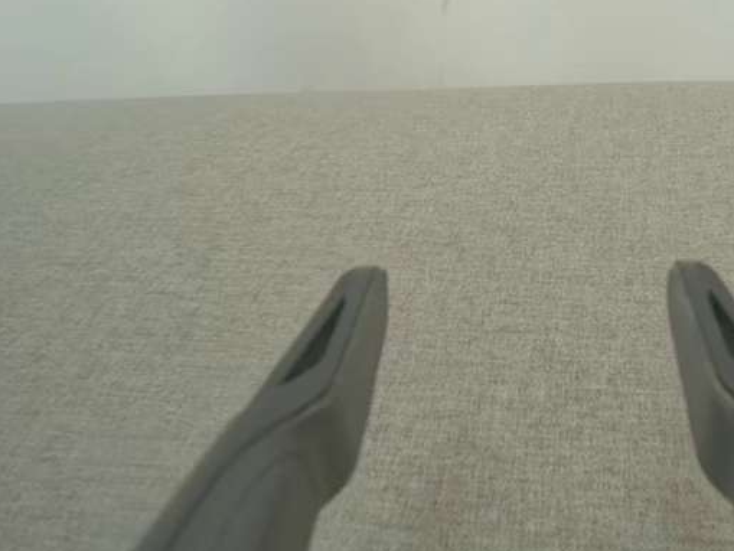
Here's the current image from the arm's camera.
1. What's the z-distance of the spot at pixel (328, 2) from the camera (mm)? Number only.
524
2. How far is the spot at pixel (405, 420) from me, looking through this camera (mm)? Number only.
176
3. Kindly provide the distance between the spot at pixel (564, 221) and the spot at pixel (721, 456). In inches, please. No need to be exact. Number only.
6
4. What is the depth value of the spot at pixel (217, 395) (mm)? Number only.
197
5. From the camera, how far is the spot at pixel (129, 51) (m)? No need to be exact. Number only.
0.60
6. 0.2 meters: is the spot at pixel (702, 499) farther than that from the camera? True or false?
false
